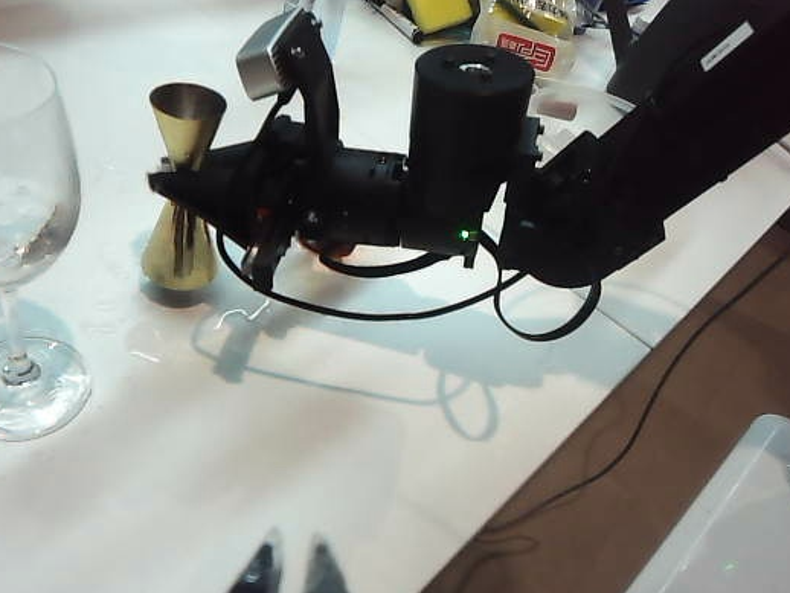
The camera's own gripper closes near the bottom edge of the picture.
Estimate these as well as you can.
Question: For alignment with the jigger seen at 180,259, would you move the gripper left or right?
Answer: Looks like left.

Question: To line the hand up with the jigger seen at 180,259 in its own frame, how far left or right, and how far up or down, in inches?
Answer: Shift 4.4 in left and 4.7 in down.

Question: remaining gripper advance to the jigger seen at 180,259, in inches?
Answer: Something like 13.4 in.

